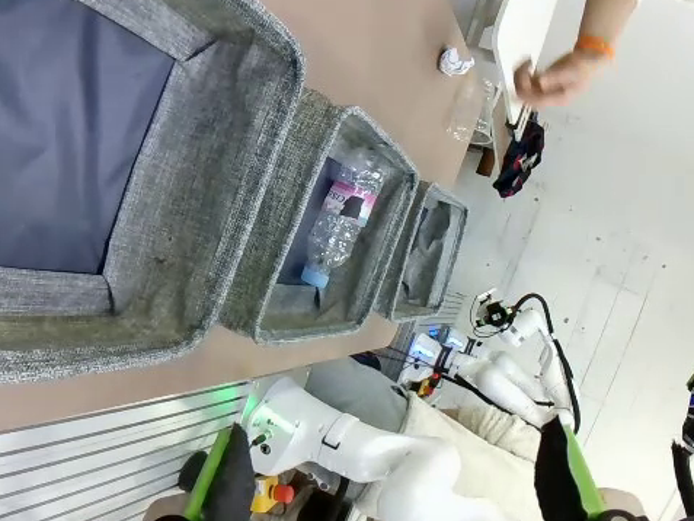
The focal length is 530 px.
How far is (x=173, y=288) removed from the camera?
0.368m

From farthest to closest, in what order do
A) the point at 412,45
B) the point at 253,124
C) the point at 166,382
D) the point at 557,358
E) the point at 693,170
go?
1. the point at 693,170
2. the point at 557,358
3. the point at 412,45
4. the point at 166,382
5. the point at 253,124

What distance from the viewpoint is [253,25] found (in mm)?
300

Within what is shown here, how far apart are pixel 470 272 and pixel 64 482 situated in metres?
3.386

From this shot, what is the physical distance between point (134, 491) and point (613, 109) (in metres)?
3.358

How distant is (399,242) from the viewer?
753 millimetres

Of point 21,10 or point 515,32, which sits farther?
point 515,32

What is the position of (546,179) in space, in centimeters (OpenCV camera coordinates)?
(141.9, -59.5, 357.2)

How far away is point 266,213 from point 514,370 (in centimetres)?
189.6

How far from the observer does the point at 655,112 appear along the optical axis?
2.716 meters

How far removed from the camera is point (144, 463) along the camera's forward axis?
71.5 centimetres

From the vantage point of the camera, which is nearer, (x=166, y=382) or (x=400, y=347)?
(x=166, y=382)

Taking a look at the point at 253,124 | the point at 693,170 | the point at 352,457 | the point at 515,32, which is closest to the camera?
the point at 253,124

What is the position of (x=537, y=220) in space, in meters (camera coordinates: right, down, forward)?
(1.345, -0.297, 3.569)

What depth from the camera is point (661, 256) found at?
3.210 m

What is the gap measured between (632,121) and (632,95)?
0.408 meters

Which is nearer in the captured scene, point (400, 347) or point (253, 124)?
point (253, 124)

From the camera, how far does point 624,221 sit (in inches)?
131.34

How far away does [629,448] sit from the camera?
10.405 ft

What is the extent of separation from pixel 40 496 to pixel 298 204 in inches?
19.03

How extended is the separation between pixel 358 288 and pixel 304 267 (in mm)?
99

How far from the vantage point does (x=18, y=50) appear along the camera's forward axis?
231 millimetres

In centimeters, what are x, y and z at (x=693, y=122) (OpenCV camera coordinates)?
(201.3, -84.8, 256.1)
